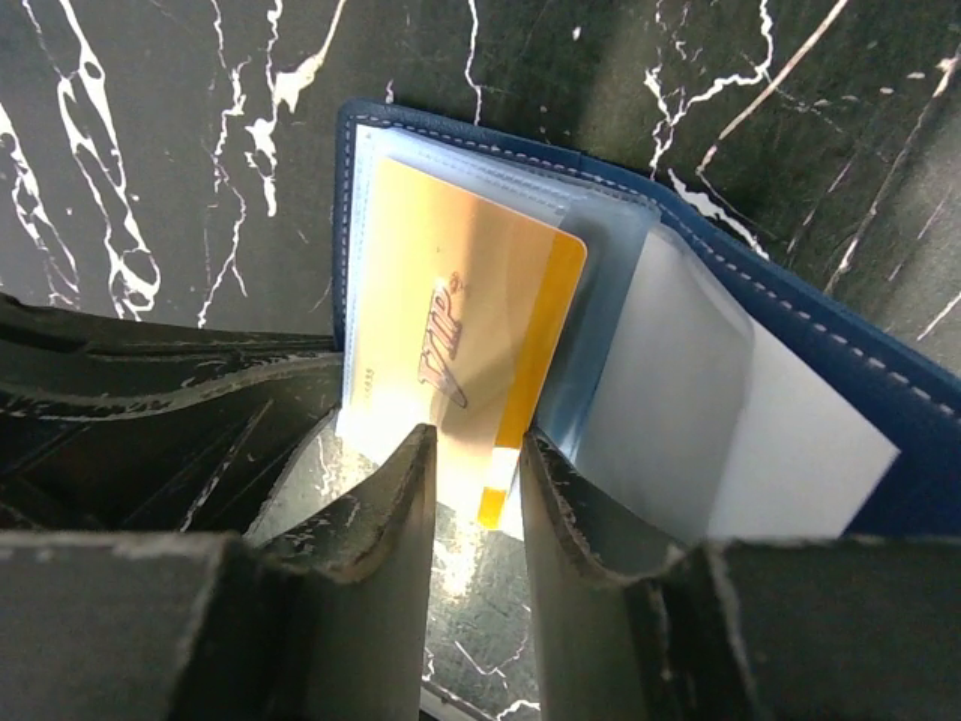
Question: How far ahead, along the approach direction, is the tan-orange credit card at [469, 284] from the gripper fingers? Reply in plain English.
Answer: The tan-orange credit card at [469, 284] is 1.5 cm ahead.

Question: Depth of the card holder at [826, 331] from the viewer? Reply in plain English.
Answer: Approximately 9.1 cm.

Question: Give me the side offset to the card holder at [826, 331], measured from the fingertips. Reply in plain English.
Answer: Roughly 5.5 cm to the right.

